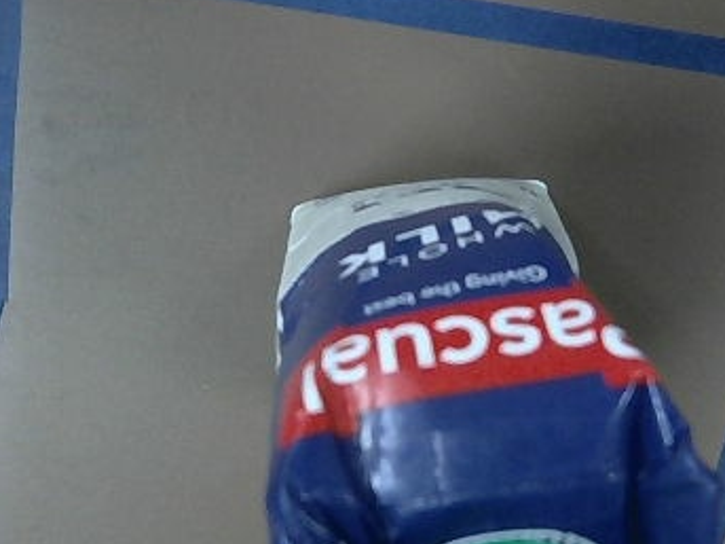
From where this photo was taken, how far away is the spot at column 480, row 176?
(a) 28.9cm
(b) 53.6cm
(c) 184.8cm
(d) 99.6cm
a
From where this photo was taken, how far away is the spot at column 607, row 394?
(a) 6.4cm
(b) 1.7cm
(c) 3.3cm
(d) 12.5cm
d
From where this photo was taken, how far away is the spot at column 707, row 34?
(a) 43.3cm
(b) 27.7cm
b
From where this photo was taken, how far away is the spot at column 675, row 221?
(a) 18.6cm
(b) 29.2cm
b
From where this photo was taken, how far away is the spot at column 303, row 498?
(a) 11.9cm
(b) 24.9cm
a
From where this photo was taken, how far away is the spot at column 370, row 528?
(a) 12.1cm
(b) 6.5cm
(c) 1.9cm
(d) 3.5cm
a
